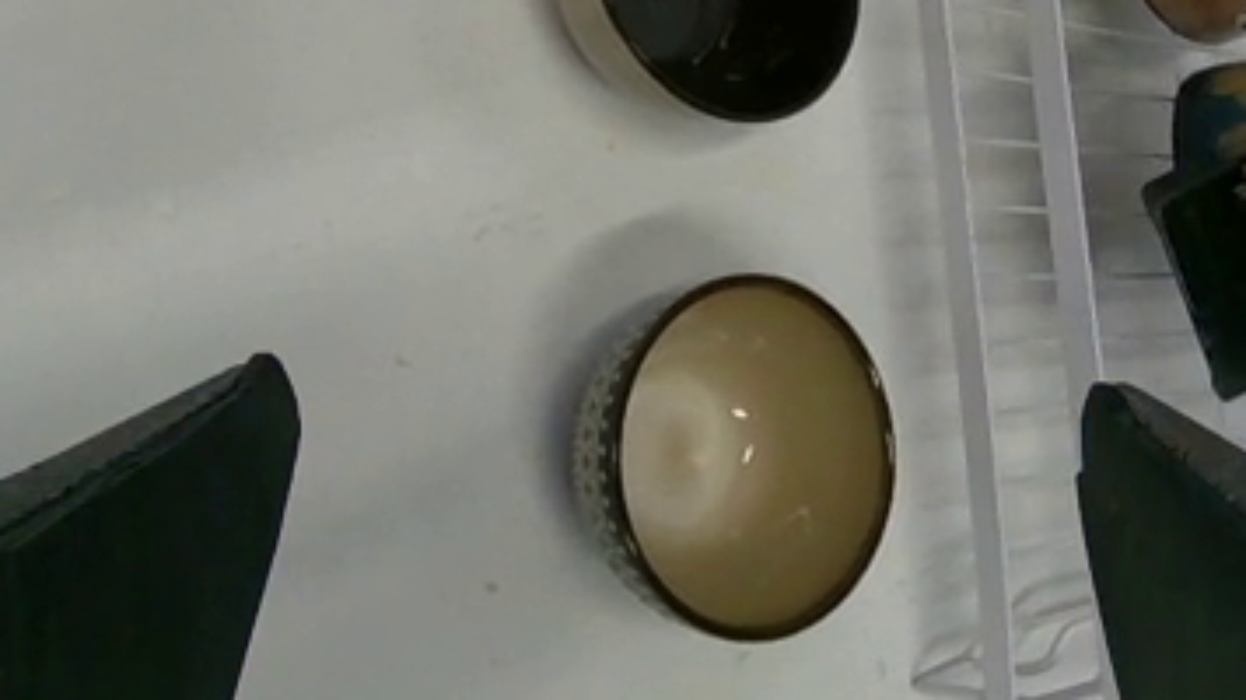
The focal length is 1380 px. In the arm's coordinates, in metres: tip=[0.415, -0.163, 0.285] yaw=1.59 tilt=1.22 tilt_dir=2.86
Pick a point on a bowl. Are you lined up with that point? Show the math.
Bowl: at (729, 442)
Spot straight below the gripper: (78, 495)
Gap right in the image ≈ 0.205 m
Gap up in the image ≈ 0.026 m
Image right, in the arm's axes = (cos(yaw), sin(yaw)) = (cos(1.59), sin(1.59)) = (-0.019, 1.000)
Image up, in the arm's axes = (-sin(yaw), cos(yaw)) = (-1.000, -0.019)
Move = gap right * image right + gap up * image up = 0.205 * (-0.019, 1.000) + 0.026 * (-1.000, -0.019) = (-0.030, 0.205) m
New position = tip + move = (0.415, -0.163) + (-0.030, 0.205) = (0.385, 0.042) m
Distance to move = sqrt((-0.030)^2 + 0.205^2) = 0.207 m
Lined up (within 0.02 m)? 0.207 >= 0.02, so no
